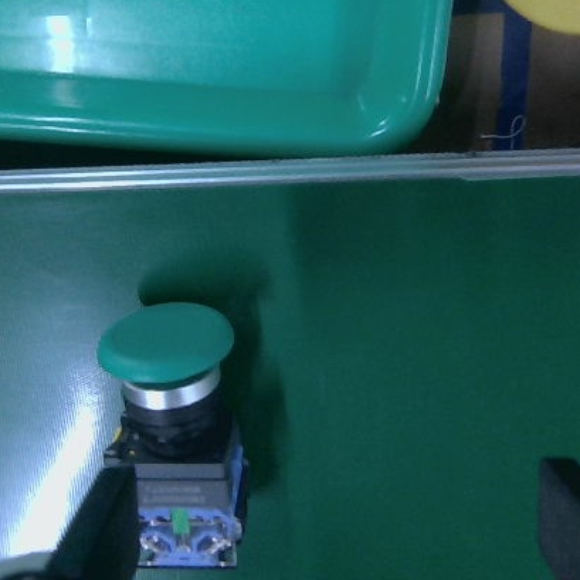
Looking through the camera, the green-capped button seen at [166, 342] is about 7 inches away.
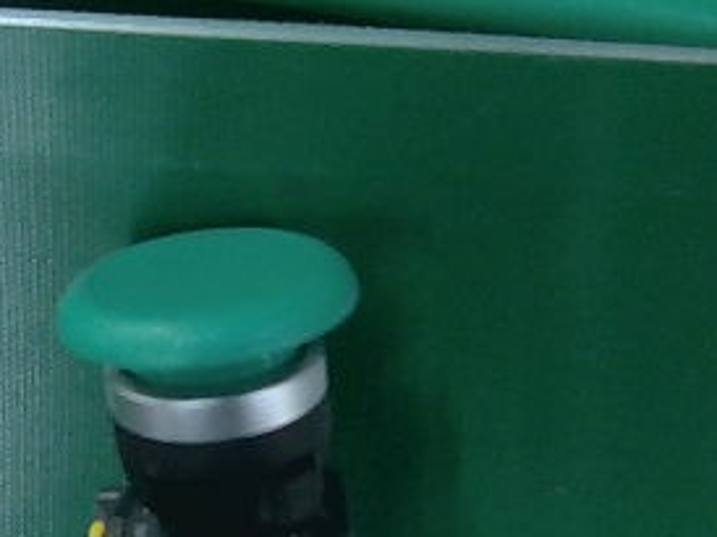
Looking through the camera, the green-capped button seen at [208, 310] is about 6 inches away.
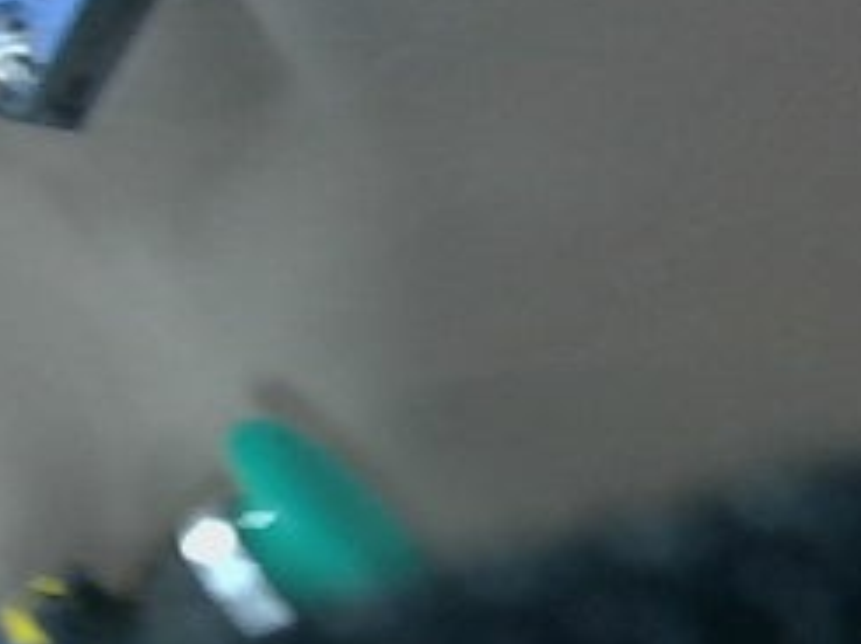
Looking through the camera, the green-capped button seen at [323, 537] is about 8 inches away.
